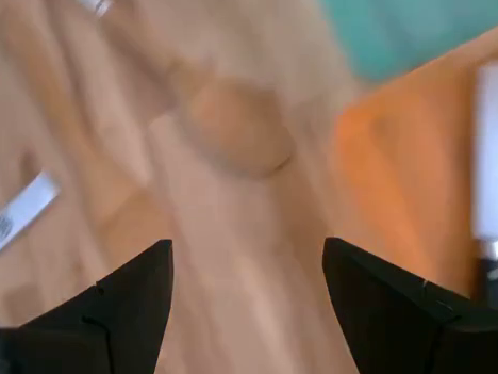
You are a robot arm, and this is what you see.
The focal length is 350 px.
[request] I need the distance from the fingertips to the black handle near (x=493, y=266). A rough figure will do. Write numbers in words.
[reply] twenty-two centimetres
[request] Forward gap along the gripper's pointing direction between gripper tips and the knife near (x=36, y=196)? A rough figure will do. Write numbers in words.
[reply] nineteen centimetres
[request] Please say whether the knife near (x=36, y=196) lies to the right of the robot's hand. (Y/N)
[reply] N
